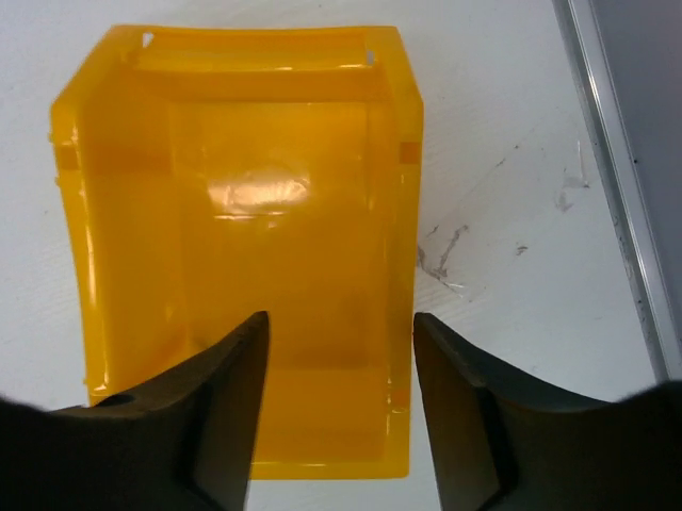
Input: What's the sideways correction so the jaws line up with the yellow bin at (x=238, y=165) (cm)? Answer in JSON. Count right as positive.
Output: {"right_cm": -4.8}
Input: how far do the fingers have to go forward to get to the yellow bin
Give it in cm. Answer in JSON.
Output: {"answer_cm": 7.1}
